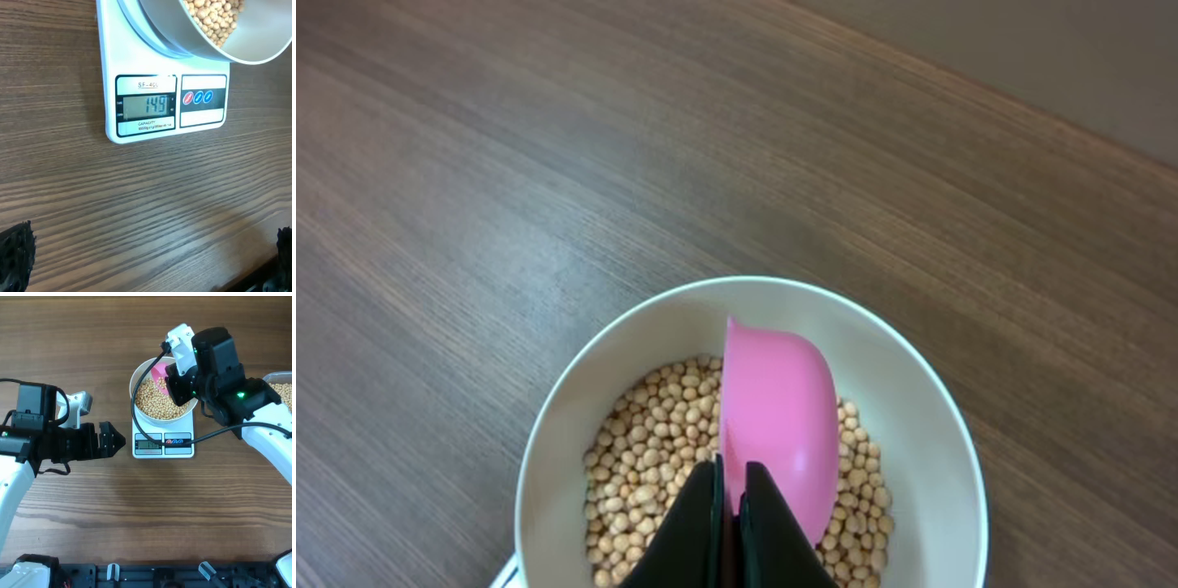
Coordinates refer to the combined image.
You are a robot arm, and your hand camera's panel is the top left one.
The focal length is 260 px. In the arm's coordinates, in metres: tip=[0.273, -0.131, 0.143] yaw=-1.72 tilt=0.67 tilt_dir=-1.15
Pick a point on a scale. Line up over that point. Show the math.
Scale: pixel (162, 103)
Going straight down, the gripper lands at: (58, 167)
Error right in the image ≈ 0.094 m
Error up in the image ≈ 0.058 m
Image right, in the arm's axes = (cos(yaw), sin(yaw)) = (cos(-1.72), sin(-1.72)) = (-0.149, -0.989)
Image up, in the arm's axes = (-sin(yaw), cos(yaw)) = (0.989, -0.149)
Move = error right * image right + error up * image up = 0.094 * (-0.149, -0.989) + 0.058 * (0.989, -0.149) = (0.043, -0.102) m
Target = tip + move = (0.273, -0.131) + (0.043, -0.102) = (0.316, -0.233) m
Length of the move = sqrt(0.043^2 + (-0.102)^2) = 0.111 m
Lined up before moving (within 0.02 m)? 0.111 >= 0.02, so no
